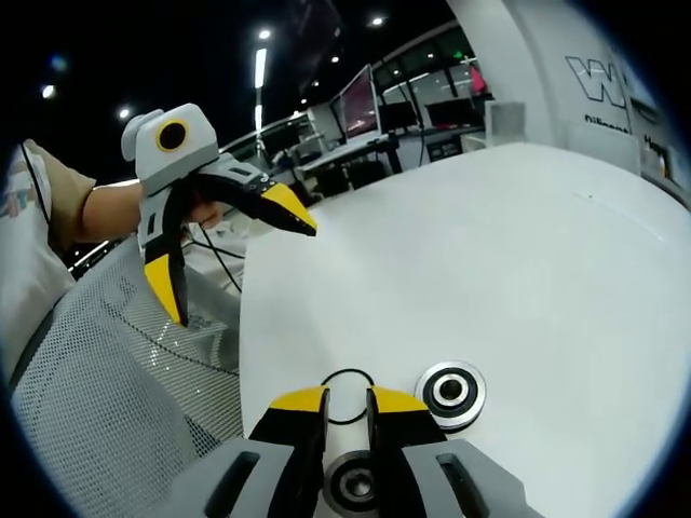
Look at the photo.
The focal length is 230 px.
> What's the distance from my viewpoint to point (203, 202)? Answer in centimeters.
about 18.3cm
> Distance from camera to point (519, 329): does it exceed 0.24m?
no
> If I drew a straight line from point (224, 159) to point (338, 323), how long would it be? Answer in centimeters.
about 18.6cm
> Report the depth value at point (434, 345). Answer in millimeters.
about 153mm
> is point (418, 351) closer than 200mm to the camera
yes
